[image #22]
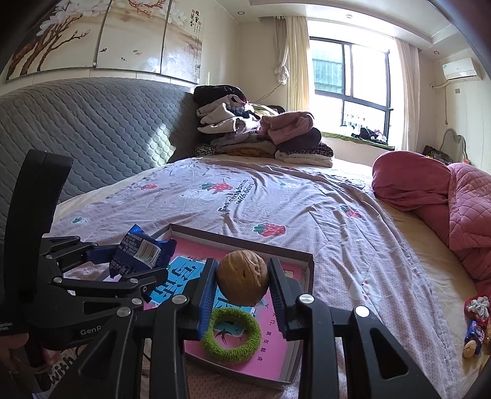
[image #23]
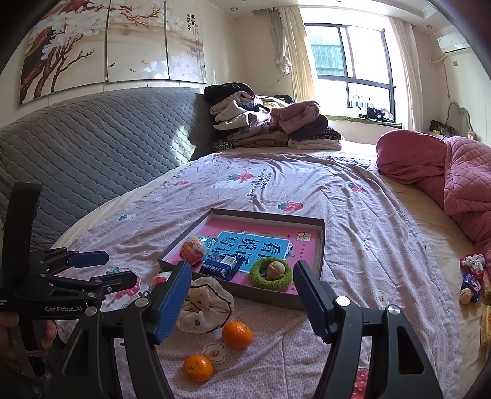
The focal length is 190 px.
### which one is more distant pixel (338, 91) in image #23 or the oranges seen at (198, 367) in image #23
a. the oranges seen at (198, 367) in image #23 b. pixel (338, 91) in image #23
b

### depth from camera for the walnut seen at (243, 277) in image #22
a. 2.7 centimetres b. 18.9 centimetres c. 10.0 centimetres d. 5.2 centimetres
c

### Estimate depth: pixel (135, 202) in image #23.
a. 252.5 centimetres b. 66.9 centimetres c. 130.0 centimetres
b

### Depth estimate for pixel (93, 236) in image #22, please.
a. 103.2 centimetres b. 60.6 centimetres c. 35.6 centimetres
c

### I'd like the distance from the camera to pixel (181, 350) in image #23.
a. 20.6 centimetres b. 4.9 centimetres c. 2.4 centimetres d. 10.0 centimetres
a

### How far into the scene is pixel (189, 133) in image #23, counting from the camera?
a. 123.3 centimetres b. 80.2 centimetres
a

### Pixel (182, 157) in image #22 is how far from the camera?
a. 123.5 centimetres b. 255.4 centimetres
a

